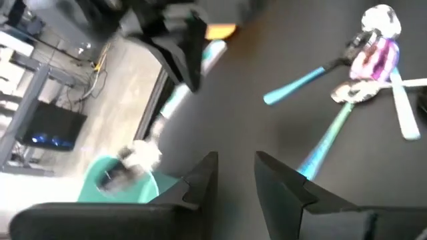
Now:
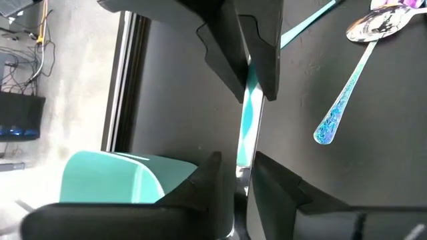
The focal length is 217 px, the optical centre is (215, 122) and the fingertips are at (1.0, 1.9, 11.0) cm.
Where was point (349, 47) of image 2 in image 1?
[333, 104]
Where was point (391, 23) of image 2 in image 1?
[366, 91]
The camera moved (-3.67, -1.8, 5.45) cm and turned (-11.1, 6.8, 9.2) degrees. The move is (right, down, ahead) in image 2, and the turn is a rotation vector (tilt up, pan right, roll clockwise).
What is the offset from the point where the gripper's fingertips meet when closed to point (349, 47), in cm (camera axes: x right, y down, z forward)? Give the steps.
Match in image 1: (333, 104)
Lens distortion: small
Without the rotation = (333, 104) rotated by (11.1, -6.8, -9.2) degrees = (298, 46)
Shift in x = 298 - 349 = -51 px
Pixels from centre = 298 - 215 = 83 px
Depth = (focal length * move right - pixels from centre * move ahead) / shift = (217 * (-3.67) - 83 * 5.45) / (-51) = (-796.39 - 452.35) / (-51) = -1248.74 / (-51) = 24.5 cm
Right of the camera: about 15.4 cm
Down from the camera: about -8.6 cm
From the fingertips = (right, down, depth) - fingertips = (15.4, -8.6, 24.5) - (1.0, 1.9, 11.0) = (14.4, -10.5, 13.5) cm
Would closing now pinch that exact spot? no
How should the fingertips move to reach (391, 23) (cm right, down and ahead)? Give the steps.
Match in image 1: (366, 91)
Lens distortion: small
Without the rotation = (366, 91) rotated by (11.1, -6.8, -9.2) degrees = (328, 28)
Shift in x = 328 - 391 = -63 px
Pixels from centre = 328 - 215 = 113 px
Depth = (focal length * move right - pixels from centre * move ahead) / shift = (217 * (-3.67) - 113 * 5.45) / (-63) = (-796.39 - 615.85) / (-63) = -1412.24 / (-63) = 22.4 cm
Right of the camera: about 18.4 cm
Down from the camera: about -10.3 cm
From the fingertips = (right, down, depth) - fingertips = (18.4, -10.3, 22.4) - (1.0, 1.9, 11.0) = (17.4, -12.2, 11.4) cm
Would closing now pinch that exact spot? no
